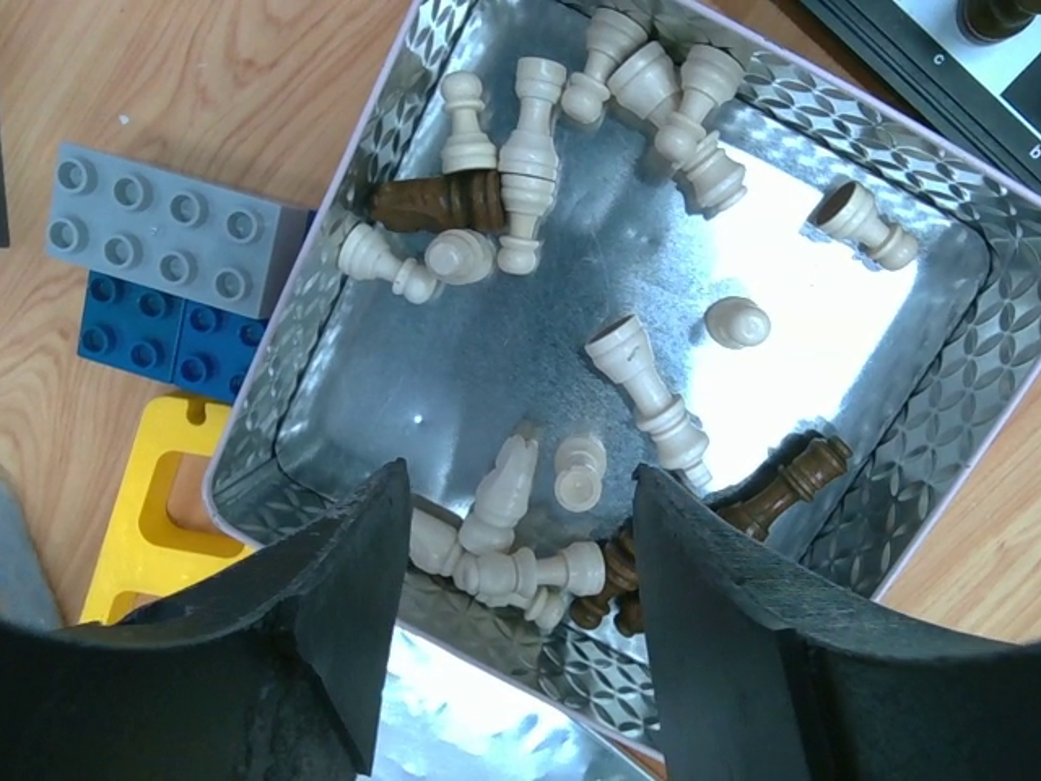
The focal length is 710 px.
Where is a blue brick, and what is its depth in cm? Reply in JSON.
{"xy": [129, 324], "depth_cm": 21.4}
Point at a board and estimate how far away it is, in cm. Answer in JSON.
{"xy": [1001, 93], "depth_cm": 18.0}
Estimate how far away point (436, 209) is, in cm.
19.8
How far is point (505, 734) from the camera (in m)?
0.243
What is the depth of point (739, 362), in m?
0.217
